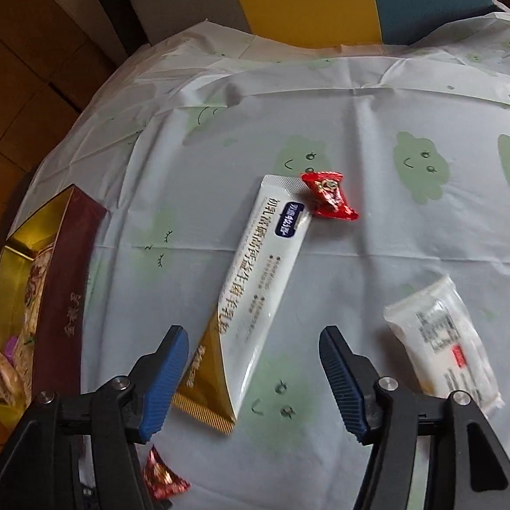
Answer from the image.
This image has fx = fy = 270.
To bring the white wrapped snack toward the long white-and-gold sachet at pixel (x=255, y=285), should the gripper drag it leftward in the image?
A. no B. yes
B. yes
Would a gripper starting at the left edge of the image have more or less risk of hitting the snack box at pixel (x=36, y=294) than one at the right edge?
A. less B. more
B. more
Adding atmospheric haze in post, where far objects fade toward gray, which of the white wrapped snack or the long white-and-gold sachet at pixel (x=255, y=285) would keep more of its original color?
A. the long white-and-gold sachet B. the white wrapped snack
B. the white wrapped snack
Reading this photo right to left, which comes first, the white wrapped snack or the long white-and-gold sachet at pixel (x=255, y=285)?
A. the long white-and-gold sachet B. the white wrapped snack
B. the white wrapped snack
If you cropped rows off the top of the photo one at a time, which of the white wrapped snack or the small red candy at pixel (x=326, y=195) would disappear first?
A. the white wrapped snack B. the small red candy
B. the small red candy
